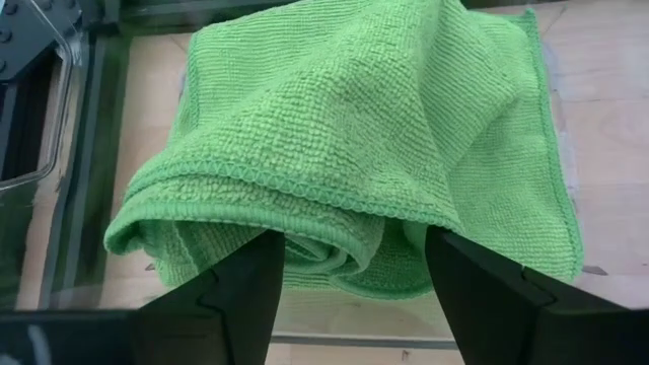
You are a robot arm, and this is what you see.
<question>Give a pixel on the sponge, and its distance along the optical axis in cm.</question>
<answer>I can't find the sponge in this picture.</answer>
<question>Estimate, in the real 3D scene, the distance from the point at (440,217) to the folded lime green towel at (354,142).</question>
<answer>Roughly 3.3 centimeters.</answer>
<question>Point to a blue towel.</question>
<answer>No blue towel in view, so I can't say.</answer>
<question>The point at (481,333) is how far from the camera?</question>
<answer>Roughly 7.6 centimeters.</answer>
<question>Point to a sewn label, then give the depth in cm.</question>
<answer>I don't see a sewn label.</answer>
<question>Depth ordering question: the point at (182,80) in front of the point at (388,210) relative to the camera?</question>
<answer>No.</answer>
